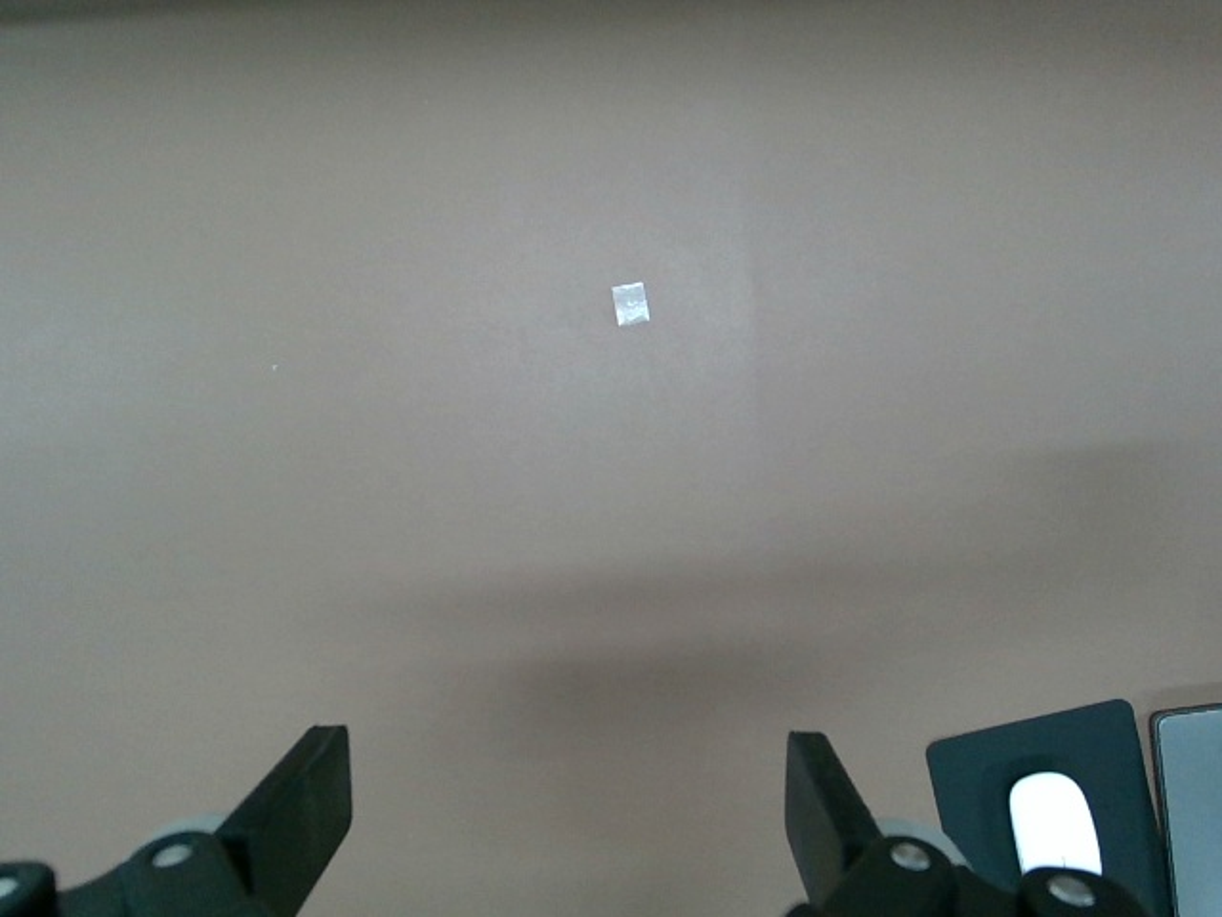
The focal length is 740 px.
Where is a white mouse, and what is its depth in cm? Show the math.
Position in the image: (1051, 812)
Opposite edges: (1015, 834), (1090, 819)
Size in pixels = √((1090 - 1015)² + (834 - 819)²) = 76 px
Physical size ≈ 5.6 cm
Depth = focal length × physical size / size in pixels = 740 × 5.6 / 76 = 54.5 cm
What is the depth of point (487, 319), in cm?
56.2
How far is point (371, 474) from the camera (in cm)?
57.2
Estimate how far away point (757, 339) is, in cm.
55.6
